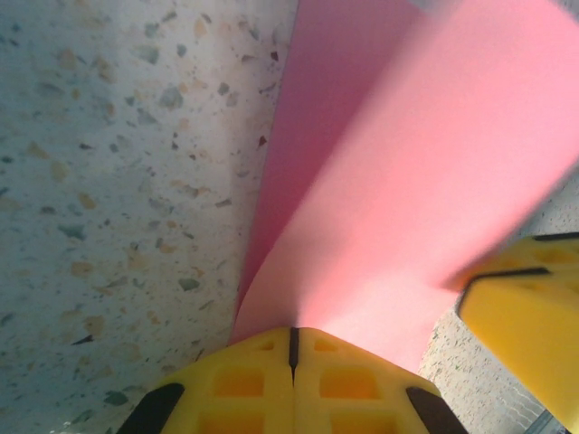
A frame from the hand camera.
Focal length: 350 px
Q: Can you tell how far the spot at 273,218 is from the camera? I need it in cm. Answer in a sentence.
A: Seen from the camera, the spot at 273,218 lies at a depth of 7.6cm.
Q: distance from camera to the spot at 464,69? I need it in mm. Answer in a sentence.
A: Relative to the camera, the spot at 464,69 sits at a depth of 81mm.
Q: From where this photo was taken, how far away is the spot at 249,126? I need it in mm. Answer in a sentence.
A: Seen from the camera, the spot at 249,126 lies at a depth of 66mm.
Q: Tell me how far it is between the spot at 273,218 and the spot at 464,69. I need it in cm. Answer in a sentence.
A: The spot at 273,218 and the spot at 464,69 are 5.6cm apart.
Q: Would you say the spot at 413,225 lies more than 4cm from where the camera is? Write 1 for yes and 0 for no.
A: 1
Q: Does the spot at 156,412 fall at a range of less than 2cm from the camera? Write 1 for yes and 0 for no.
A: 0
